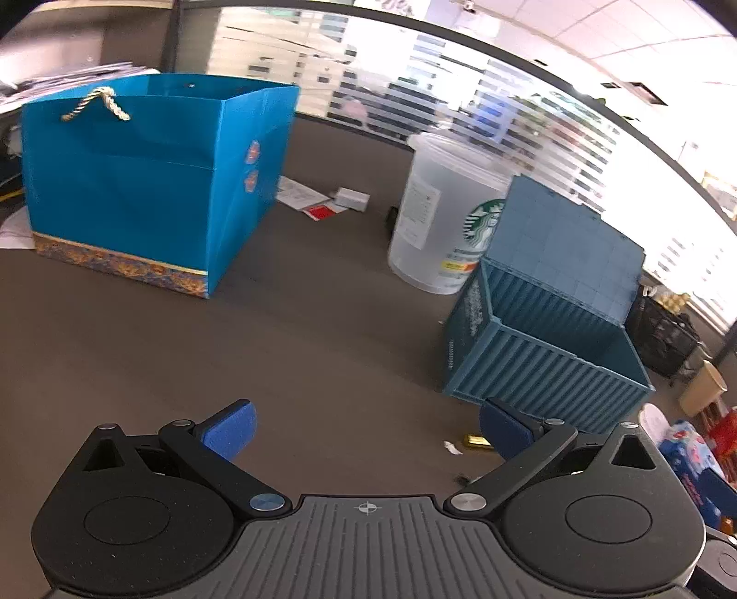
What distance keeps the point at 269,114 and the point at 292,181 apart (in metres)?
0.26

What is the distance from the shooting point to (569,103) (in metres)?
0.41

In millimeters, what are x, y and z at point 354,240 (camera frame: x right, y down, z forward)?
(-23, -114, 492)

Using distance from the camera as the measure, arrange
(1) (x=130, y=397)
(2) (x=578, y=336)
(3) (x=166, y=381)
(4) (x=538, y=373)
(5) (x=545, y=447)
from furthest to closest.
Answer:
(2) (x=578, y=336)
(4) (x=538, y=373)
(3) (x=166, y=381)
(1) (x=130, y=397)
(5) (x=545, y=447)

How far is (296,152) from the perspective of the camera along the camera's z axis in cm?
56.8

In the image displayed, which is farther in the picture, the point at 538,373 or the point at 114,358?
the point at 538,373

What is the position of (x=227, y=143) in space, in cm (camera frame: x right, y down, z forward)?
(-11.8, -14.5, 24.2)

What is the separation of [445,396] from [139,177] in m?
0.34

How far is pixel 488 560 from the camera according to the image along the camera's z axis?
0.04 meters

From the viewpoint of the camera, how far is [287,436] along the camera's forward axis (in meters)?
0.24

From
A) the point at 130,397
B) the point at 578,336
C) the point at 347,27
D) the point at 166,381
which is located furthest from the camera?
the point at 347,27

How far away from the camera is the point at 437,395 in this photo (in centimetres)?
31.3

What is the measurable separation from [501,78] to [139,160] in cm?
51.2

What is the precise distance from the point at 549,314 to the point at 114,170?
47.1 centimetres

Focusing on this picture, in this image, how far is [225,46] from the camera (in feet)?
1.57

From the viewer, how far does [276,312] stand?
13.12 inches

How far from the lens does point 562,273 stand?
0.34 m

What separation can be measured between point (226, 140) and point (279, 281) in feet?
0.56

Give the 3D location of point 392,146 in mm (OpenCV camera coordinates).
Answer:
(36, -287, 524)

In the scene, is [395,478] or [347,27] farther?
[347,27]

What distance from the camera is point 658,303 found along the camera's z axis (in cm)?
48.5

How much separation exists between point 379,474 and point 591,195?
1.824 feet

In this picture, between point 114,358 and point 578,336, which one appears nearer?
point 114,358
